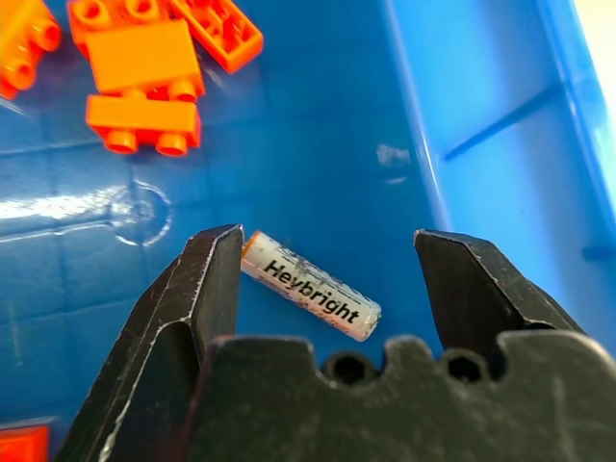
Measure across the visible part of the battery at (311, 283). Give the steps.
Physical size ≈ 1.3 cm
Edge pixels: (298, 304), (320, 270)
Apparent size = √((320 - 298)² + (304 - 270)²) = 40 px
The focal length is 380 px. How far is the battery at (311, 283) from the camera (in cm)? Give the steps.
Distance = focal length × physical size / apparent size = 380 × 1.3 / 40 = 12.3 cm
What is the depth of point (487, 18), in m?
0.10
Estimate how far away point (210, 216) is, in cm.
12.4
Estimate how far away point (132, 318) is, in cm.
6.3
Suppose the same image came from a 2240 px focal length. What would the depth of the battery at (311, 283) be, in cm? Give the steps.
Distance = focal length × physical size / apparent size = 2240 × 1.3 / 40 = 72.8 cm
